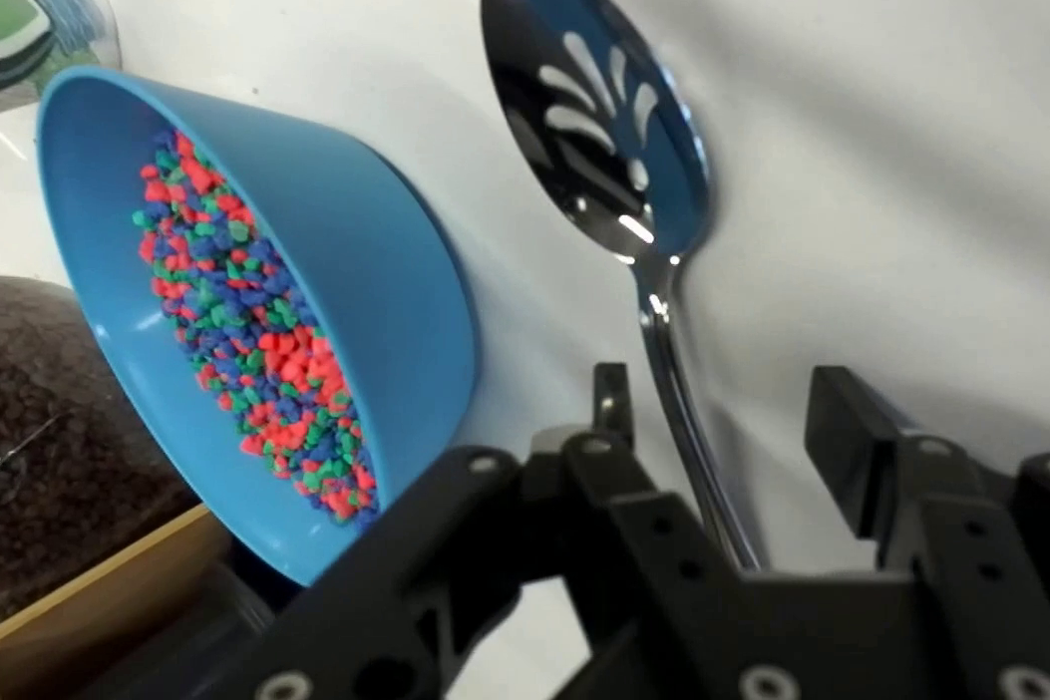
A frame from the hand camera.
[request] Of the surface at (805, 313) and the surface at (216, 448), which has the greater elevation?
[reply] The surface at (216, 448).
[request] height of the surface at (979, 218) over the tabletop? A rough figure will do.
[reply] 0 centimeters.
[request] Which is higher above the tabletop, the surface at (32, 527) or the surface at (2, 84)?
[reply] The surface at (32, 527).
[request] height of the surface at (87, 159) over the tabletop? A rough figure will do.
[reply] 6 centimeters.
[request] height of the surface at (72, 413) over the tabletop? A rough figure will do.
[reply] 7 centimeters.
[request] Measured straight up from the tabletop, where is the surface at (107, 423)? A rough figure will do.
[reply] 5 centimeters.
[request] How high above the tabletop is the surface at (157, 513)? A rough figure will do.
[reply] 5 centimeters.
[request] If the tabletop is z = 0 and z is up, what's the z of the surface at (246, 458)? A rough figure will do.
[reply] 5 centimeters.
